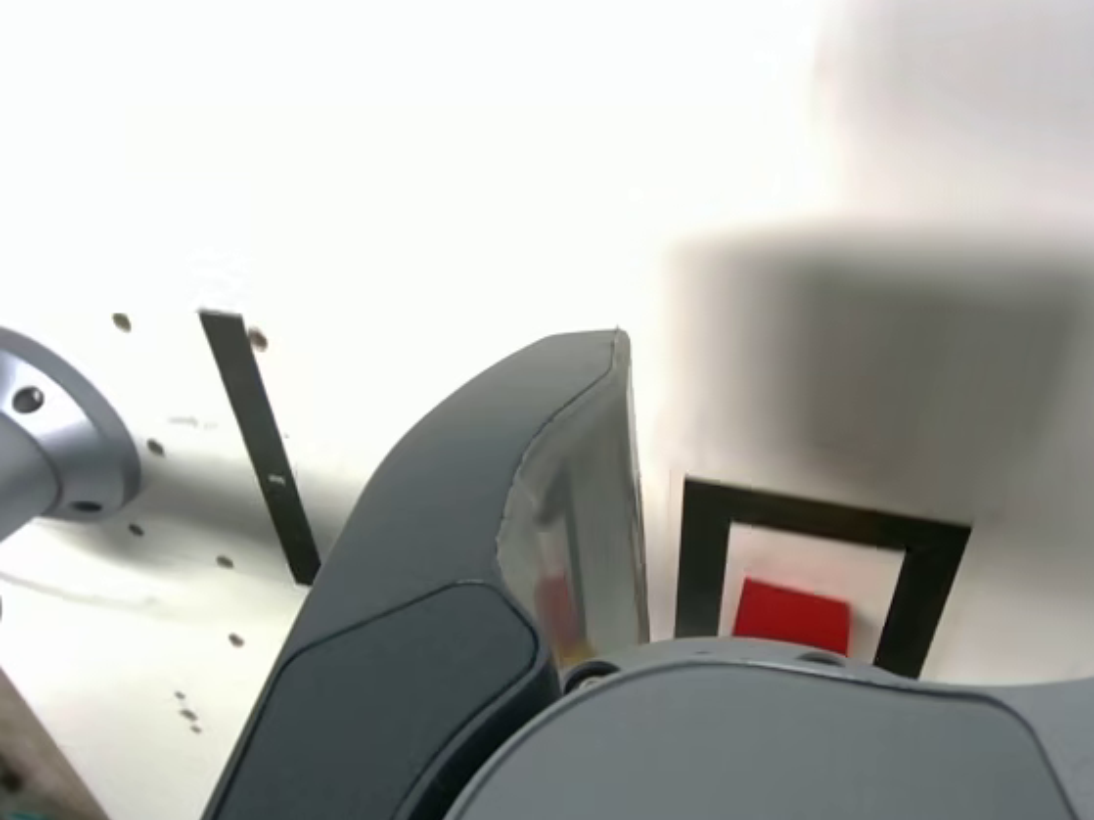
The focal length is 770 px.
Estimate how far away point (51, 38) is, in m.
0.243
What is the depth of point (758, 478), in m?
0.265
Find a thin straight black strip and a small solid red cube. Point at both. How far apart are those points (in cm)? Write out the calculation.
Thin straight black strip: at (224, 327), depth: about 29.2 cm
Small solid red cube: at (779, 613), depth: about 28.9 cm
Difference across the image: about 23.9 cm
Depth difference = 29.2 - 28.9 = 0.3 cm
Straight-line distance = sqrt(difference across the image^2 + depth difference^2) = sqrt(23.9^2 + 0.3^2) = 23.9 cm
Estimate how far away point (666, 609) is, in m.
0.313
